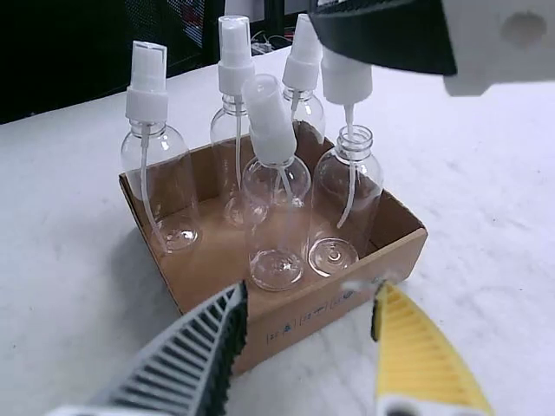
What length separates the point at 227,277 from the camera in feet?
0.973

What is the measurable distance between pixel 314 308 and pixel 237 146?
0.410 ft

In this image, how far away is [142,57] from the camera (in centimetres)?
22.0

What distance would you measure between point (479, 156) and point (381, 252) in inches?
8.76

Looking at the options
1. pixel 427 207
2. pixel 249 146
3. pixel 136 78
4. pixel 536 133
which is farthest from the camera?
pixel 536 133

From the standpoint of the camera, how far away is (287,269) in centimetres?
27.3

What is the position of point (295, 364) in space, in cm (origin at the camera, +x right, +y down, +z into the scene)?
(1.1, 10.0, 25.2)

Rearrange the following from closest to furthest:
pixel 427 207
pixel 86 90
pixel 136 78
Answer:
pixel 136 78, pixel 427 207, pixel 86 90

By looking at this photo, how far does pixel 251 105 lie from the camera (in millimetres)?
192

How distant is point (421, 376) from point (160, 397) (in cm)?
5.7

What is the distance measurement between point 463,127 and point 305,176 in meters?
0.281

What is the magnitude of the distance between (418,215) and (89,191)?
0.301 m

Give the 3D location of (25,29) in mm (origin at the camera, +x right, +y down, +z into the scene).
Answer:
(-340, -242, 524)

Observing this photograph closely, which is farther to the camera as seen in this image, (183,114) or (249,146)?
(183,114)

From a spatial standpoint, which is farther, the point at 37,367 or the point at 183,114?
the point at 183,114

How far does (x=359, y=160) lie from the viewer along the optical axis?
0.229 meters

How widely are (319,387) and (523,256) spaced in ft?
0.637

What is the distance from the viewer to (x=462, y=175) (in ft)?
1.232

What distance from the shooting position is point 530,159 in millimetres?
391

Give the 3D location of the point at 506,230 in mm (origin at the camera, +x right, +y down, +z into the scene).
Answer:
(190, 18, 328)

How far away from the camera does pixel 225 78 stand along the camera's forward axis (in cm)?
24.7

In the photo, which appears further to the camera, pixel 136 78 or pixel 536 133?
pixel 536 133

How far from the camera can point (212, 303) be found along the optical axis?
0.111m
